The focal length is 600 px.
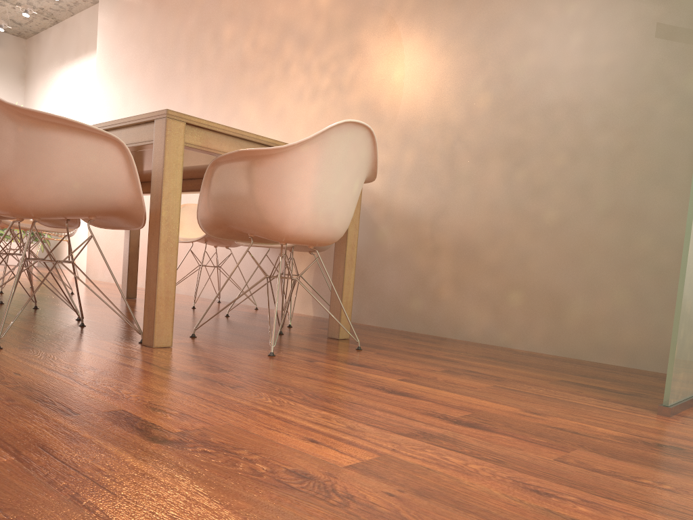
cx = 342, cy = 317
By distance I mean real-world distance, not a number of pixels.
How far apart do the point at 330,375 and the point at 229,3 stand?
12.6 ft

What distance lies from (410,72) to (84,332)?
2.32 m

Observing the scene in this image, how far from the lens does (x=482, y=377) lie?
204cm

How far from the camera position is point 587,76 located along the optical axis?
2762 mm

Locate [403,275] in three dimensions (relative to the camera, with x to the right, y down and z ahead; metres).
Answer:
(0.36, -0.25, 3.47)

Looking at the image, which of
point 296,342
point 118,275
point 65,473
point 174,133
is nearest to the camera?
point 65,473

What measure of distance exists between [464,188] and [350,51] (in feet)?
4.18

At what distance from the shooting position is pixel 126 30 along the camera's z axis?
563cm

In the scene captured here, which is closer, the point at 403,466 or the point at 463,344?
the point at 403,466

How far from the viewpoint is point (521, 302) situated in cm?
299

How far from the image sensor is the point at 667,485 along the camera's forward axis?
3.42 ft

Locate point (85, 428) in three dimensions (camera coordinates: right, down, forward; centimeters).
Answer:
(-47, 20, 109)

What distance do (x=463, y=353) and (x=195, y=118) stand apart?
1476mm

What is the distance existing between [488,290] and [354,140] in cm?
127

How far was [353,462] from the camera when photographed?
3.36 feet

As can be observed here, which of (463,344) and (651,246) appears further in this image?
(463,344)

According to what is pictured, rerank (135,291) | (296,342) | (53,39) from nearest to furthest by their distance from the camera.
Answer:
(296,342) < (135,291) < (53,39)

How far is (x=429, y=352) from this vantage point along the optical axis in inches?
102

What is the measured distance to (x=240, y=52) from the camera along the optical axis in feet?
14.7

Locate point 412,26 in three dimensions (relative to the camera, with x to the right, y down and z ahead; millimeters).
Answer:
(404, -1669, 3424)

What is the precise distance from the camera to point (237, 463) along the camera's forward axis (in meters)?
0.97

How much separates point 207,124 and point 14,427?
54.5 inches

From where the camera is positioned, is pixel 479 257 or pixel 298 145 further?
pixel 479 257
